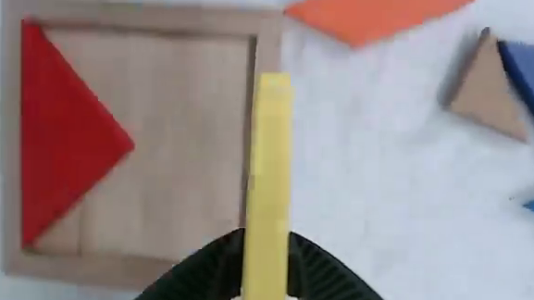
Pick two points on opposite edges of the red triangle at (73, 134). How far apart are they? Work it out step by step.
Real size ≈ 4.7 cm
Edges: (20, 134), (128, 134)
Size in pixels = 128 − 20 = 108 px
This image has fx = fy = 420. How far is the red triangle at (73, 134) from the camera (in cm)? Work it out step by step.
Distance from the camera = focal length × real size ÷ size in pixels = 420 × 4.7 ÷ 108 = 18.3 cm
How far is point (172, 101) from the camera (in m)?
0.178
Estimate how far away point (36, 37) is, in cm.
17.3
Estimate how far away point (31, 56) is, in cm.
17.2
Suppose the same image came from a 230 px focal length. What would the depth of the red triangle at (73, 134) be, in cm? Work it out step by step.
Distance from the camera = focal length × real size ÷ size in pixels = 230 × 4.7 ÷ 108 = 10.0 cm
